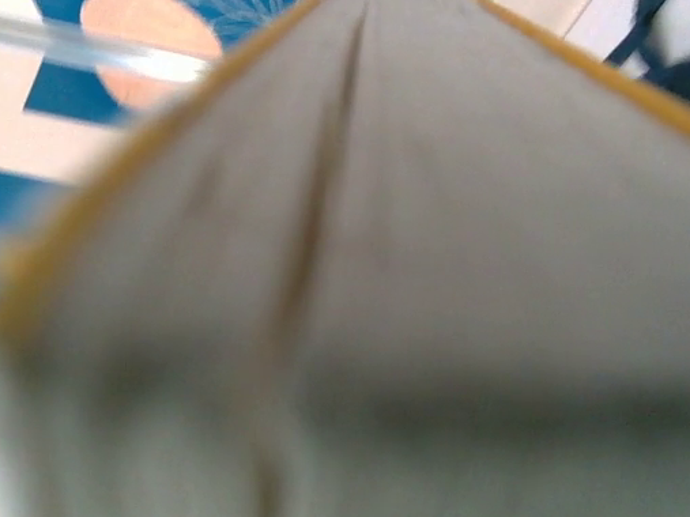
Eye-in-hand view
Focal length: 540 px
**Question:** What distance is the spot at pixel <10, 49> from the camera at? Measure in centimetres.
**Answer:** around 82.2cm

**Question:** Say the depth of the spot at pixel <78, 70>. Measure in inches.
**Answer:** around 32.8in

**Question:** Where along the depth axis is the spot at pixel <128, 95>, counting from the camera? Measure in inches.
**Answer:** around 32.8in

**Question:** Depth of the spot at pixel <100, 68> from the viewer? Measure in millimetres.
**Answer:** around 838mm

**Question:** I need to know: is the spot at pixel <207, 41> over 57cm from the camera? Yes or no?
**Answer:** yes

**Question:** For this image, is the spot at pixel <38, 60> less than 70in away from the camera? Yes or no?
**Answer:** yes

